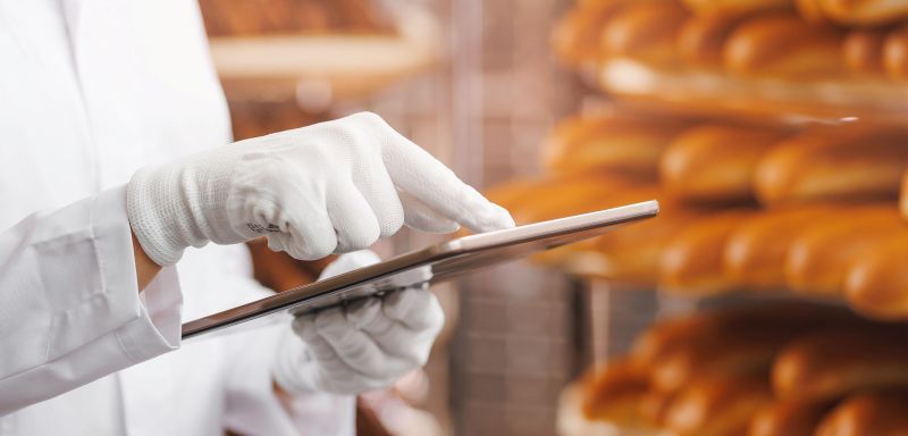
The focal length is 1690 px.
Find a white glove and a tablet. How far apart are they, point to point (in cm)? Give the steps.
White glove: at (304, 194), depth ≈ 81.7 cm
Tablet: at (421, 268), depth ≈ 82.7 cm
Offset across the image ≈ 6.7 cm
Depth offset = 82.7 − 81.7 = 1.0 cm
Total distance = √(offset across the image² + depth offset²) = √(6.7² + 1.0²) = 6.8 cm
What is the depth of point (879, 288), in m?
1.234
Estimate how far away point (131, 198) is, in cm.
85.2
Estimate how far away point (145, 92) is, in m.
1.089
